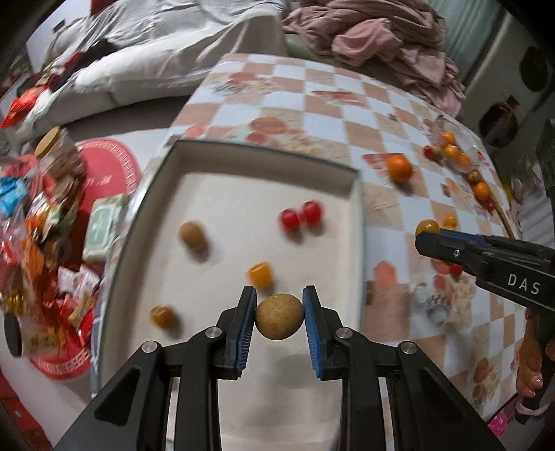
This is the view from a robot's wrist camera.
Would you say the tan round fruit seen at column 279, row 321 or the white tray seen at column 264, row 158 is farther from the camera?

The white tray.

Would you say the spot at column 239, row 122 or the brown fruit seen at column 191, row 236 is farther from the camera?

The spot at column 239, row 122.

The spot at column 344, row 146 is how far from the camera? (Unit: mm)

About 269 mm.

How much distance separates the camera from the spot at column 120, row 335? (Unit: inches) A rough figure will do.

About 6 in.

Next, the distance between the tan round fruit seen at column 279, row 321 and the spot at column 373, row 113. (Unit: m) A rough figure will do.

About 0.39 m.

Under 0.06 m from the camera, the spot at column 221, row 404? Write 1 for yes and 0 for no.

0

